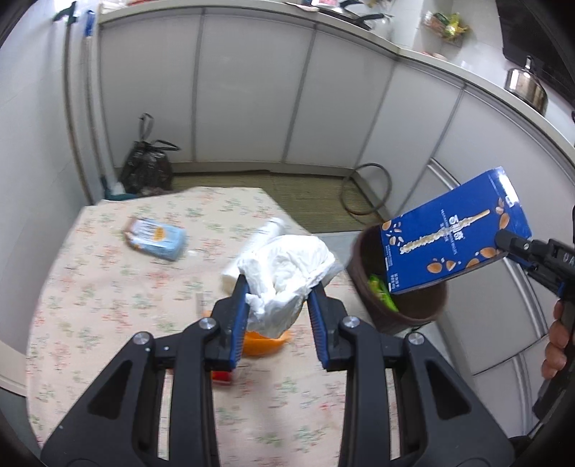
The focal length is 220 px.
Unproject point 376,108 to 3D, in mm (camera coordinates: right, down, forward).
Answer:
(456, -547, 850)

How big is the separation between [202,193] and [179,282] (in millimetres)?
232

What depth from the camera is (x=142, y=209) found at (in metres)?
0.410

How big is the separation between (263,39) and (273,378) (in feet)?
3.006

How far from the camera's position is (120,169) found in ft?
2.586

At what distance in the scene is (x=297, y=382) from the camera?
9.97 inches

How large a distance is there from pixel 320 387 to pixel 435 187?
0.721 metres

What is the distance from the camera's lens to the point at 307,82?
0.722 meters

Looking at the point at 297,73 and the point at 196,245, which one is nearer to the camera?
the point at 196,245

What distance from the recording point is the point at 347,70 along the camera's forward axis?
70.2 centimetres

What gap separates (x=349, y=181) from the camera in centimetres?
116.4

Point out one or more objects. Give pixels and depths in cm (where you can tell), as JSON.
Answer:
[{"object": "white bag", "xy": [288, 266], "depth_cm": 10.8}, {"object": "counter", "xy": [90, 287]}, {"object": "packet", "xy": [158, 239], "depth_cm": 35.0}]

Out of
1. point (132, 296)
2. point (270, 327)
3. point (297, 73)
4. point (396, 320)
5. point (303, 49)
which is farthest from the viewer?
point (297, 73)

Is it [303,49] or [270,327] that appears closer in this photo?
[270,327]

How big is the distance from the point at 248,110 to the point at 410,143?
0.653 m

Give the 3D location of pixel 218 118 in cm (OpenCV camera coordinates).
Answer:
(-23.0, -42.0, 76.4)

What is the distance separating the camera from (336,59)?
659 mm

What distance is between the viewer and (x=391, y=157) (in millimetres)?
838
